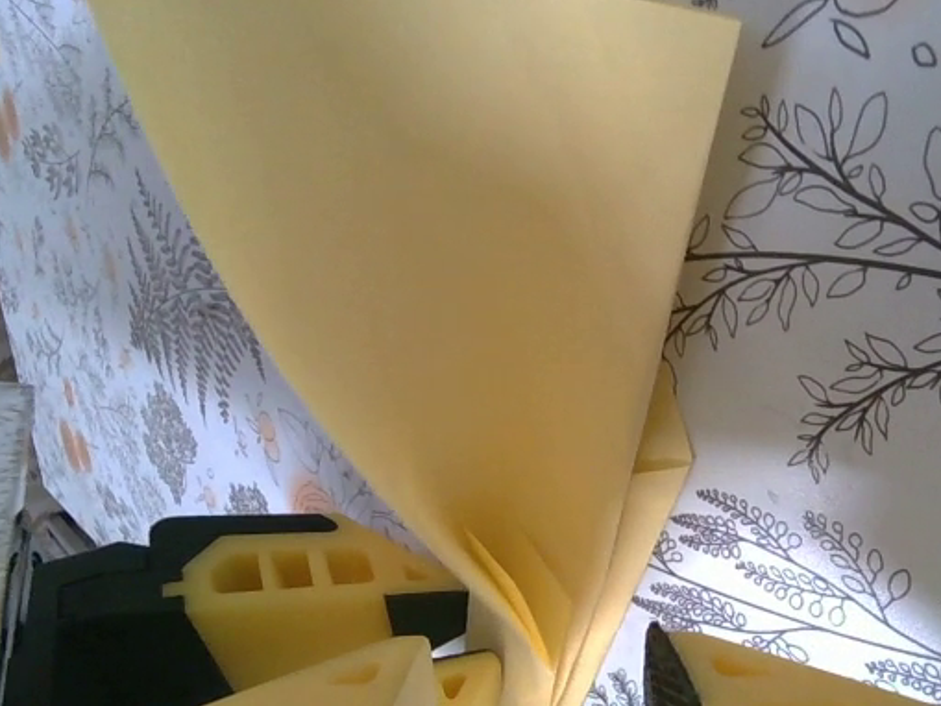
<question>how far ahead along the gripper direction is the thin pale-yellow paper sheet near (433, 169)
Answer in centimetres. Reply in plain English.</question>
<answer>Only counting the approach direction, the thin pale-yellow paper sheet near (433, 169) is forward of the fingertip plane by 5.8cm.</answer>
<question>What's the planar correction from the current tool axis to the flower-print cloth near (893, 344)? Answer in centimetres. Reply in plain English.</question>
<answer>To center the flower-print cloth near (893, 344) on the tool axis, the gripper moves 4.5cm to the right and 3.8cm up.</answer>
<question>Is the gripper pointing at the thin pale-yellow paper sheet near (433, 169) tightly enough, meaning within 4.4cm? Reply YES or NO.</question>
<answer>NO</answer>
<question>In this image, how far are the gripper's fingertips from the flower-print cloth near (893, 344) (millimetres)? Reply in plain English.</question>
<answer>Right now, the flower-print cloth near (893, 344) is 61mm from the gripper tips.</answer>
